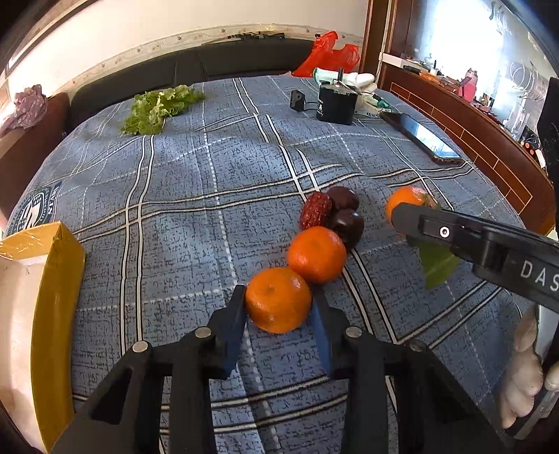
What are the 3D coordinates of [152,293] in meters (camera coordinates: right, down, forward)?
(-0.084, 0.039, 0.121)

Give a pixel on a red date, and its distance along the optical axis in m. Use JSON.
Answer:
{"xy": [316, 209], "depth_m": 0.146}

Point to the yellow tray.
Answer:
(58, 279)

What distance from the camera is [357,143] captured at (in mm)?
225

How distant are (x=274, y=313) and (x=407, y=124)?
371mm

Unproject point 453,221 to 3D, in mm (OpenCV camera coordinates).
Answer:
(90, -7, 84)

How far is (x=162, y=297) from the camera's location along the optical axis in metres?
0.121

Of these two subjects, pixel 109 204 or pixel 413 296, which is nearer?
pixel 413 296

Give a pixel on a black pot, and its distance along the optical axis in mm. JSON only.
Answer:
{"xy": [336, 103], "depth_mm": 251}

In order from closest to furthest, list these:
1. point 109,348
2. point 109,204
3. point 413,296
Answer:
point 109,348 → point 413,296 → point 109,204

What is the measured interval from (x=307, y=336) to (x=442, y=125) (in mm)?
1052

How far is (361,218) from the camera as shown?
0.461 ft

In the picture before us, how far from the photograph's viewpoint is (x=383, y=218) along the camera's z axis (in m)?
0.167

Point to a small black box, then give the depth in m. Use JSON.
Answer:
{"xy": [296, 99], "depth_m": 0.279}

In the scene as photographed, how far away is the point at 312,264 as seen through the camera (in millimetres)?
116

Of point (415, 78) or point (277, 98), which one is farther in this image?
point (415, 78)

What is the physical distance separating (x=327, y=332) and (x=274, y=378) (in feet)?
0.155

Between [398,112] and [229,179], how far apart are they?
0.385 metres

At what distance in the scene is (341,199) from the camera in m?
0.154

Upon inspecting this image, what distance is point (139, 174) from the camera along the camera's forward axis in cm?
19.1

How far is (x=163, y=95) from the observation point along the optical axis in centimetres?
28.0
